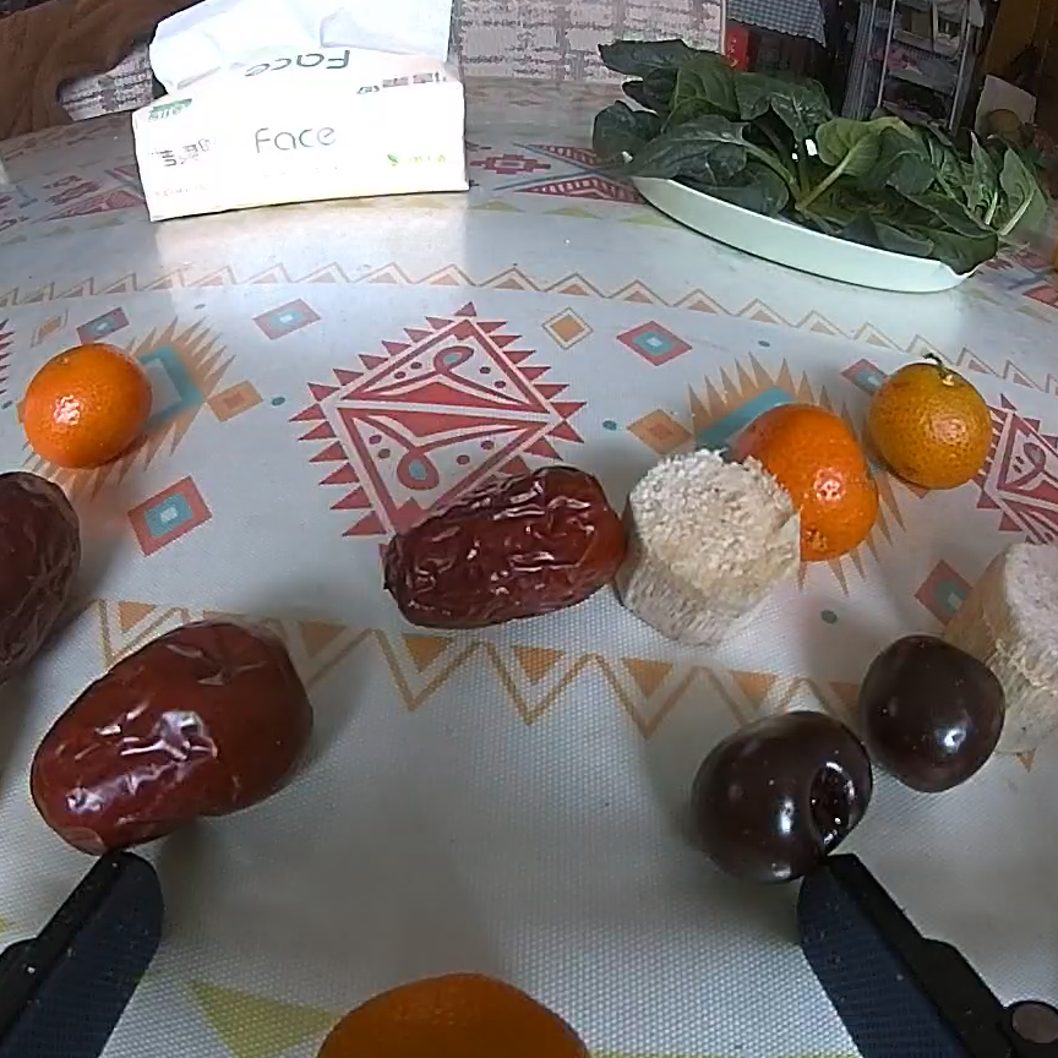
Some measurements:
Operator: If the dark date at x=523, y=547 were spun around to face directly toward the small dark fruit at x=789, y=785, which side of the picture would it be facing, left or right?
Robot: right
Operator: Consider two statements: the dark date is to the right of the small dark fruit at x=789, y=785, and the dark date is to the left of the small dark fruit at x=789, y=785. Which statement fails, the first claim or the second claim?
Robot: the first claim
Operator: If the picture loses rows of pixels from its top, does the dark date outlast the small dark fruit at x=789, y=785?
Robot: no
